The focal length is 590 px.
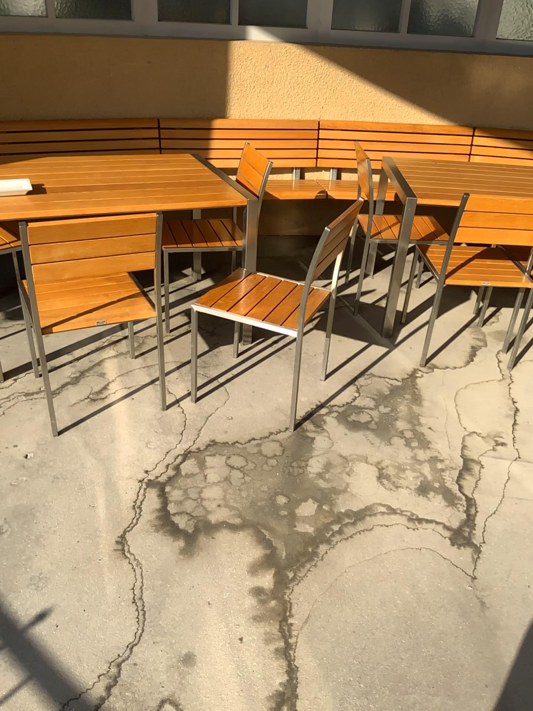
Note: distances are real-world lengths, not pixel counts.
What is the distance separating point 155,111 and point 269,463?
104 inches

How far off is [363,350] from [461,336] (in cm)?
59

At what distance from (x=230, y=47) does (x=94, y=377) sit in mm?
2443

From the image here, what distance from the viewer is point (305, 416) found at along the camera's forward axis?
8.19ft

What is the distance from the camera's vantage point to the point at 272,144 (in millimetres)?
4070

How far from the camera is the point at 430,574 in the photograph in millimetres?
1820

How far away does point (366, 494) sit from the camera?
2.12 meters

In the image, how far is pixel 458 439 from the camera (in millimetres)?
2422

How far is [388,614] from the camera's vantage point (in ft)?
5.55

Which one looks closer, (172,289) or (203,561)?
(203,561)

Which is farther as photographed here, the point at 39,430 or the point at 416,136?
the point at 416,136

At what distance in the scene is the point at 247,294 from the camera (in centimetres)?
244

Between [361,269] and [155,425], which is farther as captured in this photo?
[361,269]

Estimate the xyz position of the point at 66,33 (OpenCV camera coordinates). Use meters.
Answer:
(-1.18, -1.88, 3.50)

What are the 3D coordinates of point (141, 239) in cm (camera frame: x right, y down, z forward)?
(-43, -39, 203)

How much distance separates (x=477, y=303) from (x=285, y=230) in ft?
4.83

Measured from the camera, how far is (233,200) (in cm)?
259

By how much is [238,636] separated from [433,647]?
528 mm

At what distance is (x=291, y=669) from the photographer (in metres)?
1.54

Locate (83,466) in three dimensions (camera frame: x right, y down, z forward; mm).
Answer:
(-666, 409, 2148)

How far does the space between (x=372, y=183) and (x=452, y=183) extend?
1.72 feet

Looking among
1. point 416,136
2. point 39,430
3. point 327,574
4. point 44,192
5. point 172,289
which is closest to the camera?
point 327,574

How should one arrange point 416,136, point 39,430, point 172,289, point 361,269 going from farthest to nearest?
point 416,136 → point 361,269 → point 172,289 → point 39,430
